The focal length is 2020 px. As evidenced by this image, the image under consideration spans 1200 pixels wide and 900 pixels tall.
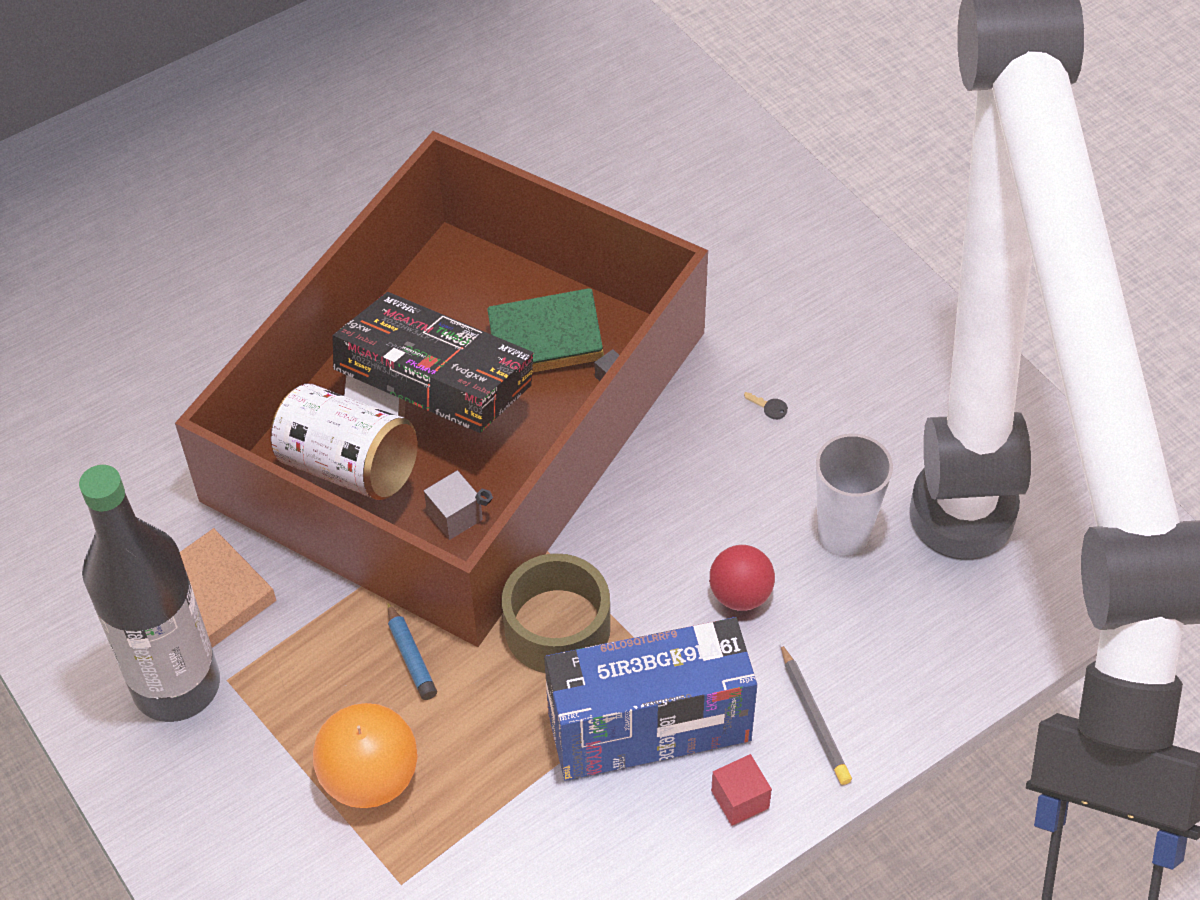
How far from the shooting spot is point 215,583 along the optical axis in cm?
175.0

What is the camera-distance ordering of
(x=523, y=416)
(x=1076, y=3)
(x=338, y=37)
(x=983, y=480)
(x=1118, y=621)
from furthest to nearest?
(x=338, y=37), (x=523, y=416), (x=983, y=480), (x=1076, y=3), (x=1118, y=621)

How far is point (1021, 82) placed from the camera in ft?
4.79

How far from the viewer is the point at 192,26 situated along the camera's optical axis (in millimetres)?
2137

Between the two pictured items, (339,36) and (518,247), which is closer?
(518,247)

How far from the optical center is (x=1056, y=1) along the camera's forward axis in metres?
1.47

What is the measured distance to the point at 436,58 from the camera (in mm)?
2153

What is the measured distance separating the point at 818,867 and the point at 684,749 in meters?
0.81

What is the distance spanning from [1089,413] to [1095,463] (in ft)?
0.12

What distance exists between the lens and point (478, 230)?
1.99 m

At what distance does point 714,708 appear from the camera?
1615 mm

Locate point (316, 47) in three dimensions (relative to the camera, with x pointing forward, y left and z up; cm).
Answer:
(216.5, 30.4, 43.2)

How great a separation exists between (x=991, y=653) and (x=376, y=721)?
0.53 m

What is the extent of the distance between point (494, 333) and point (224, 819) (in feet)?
1.71

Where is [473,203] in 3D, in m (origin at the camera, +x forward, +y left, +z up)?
(1.963, 0.123, 0.240)

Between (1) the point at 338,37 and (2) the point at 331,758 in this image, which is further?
(1) the point at 338,37

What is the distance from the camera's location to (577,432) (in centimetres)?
172.6
